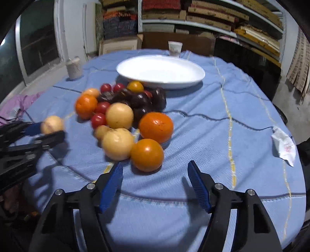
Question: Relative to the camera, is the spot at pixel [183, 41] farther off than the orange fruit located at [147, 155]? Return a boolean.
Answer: True

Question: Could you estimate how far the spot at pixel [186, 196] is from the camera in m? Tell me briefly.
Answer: 0.107 m.

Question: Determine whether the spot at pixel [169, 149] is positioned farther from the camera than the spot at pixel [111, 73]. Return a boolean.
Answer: False

